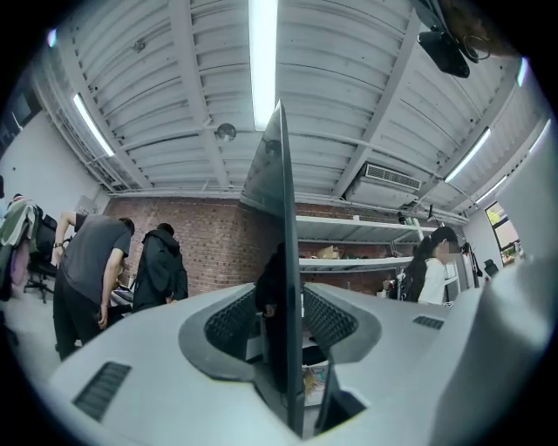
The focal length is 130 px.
From where the picture was taken, point (179,172) is about 6.8 feet away.
The distance separating point (209,112) and point (179,226) is roughly 5.6 feet.
The estimated distance from point (200,156) to point (209,245) is 4.6 feet.
The camera sees point (221,203) at a depth of 6.8 feet.
The z-distance from the camera to point (311,212) is 6.9 feet.
Of point (209,245) and point (209,112), the one in front from the camera's view is point (209,112).
Point (179,226) sits 6.0 feet from the camera.
